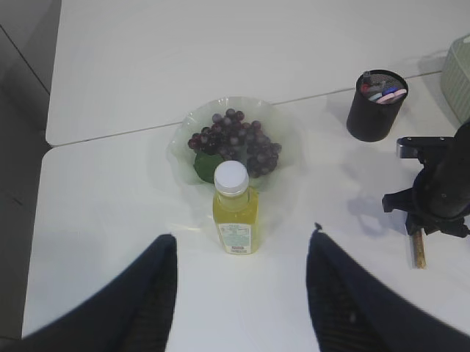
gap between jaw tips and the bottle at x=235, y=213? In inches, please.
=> ~13.4 inches
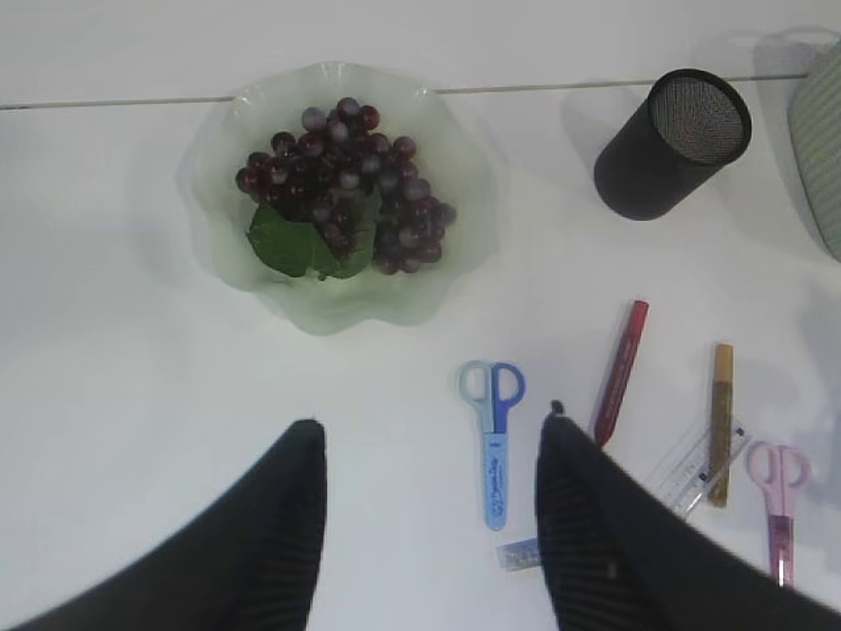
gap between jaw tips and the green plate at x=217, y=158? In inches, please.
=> ~15.9 inches
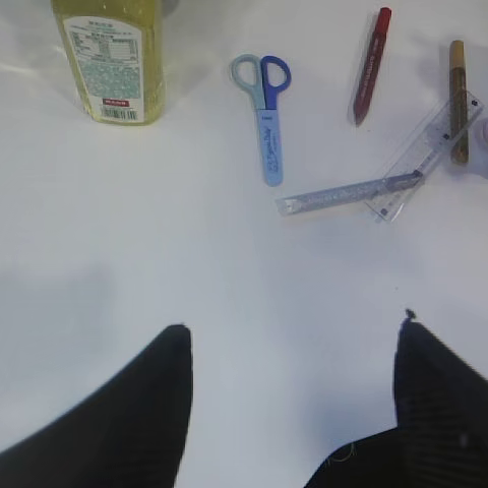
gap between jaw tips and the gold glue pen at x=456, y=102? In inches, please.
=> ~16.1 inches
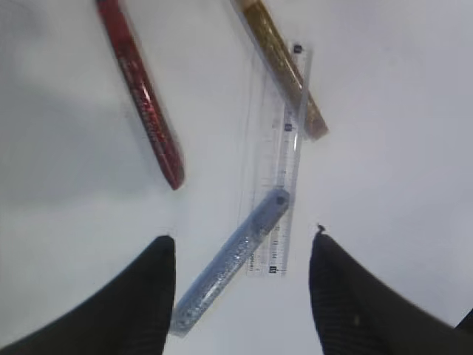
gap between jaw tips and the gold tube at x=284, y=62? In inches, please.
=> ~6.0 inches
